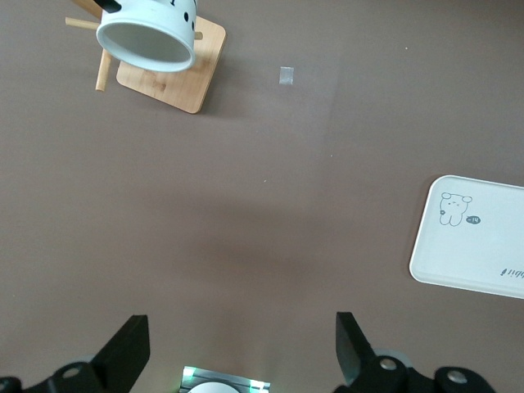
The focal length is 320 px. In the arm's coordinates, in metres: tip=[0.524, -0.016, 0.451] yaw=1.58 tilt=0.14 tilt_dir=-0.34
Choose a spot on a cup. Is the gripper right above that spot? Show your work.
Cup: pixel (141, 44)
Where the gripper would land: (270, 181)
Offset right in the image ≈ -0.139 m
Offset up in the image ≈ 0.195 m
Image right, in the arm's axes = (cos(yaw), sin(yaw)) = (cos(1.58), sin(1.58)) = (-0.009, 1.000)
Image up, in the arm's axes = (-sin(yaw), cos(yaw)) = (-1.000, -0.009)
Move = offset right · image right + offset up · image up = -0.139 · (-0.009, 1.000) + 0.195 · (-1.000, -0.009) = (-0.194, -0.141) m
Target = tip + move = (0.524, -0.016) + (-0.194, -0.141) = (0.330, -0.157) m
Distance to move = √((-0.194)² + (-0.141)²) = 0.240 m
Lined up (within 0.02 m)? 0.240 ≥ 0.02, so no
